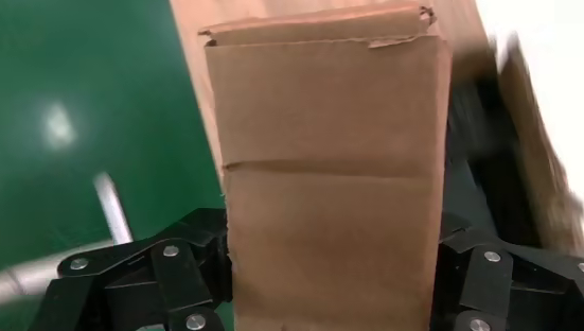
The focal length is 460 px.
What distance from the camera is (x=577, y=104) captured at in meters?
0.533

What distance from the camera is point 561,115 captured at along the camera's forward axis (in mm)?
541

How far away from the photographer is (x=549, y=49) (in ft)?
1.754

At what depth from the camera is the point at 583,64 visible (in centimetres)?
52.5
